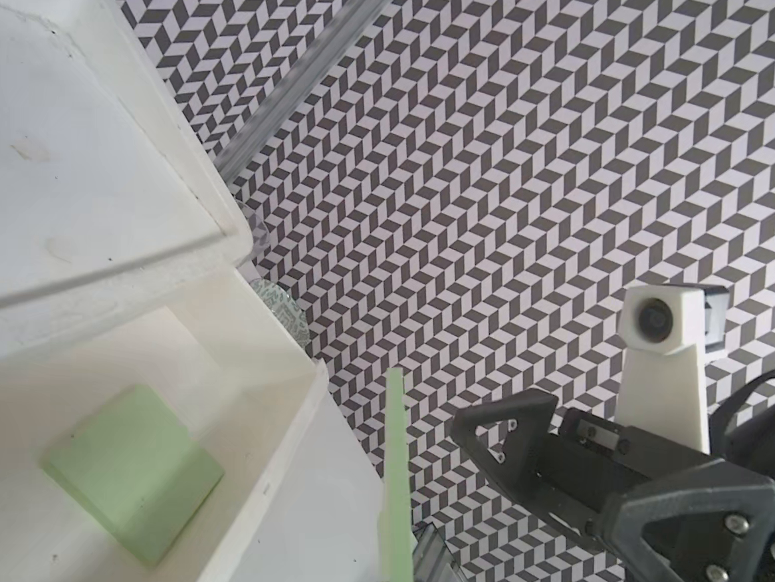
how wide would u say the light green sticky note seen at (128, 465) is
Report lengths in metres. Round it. around 0.08 m
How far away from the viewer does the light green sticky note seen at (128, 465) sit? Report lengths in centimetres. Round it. around 26 cm
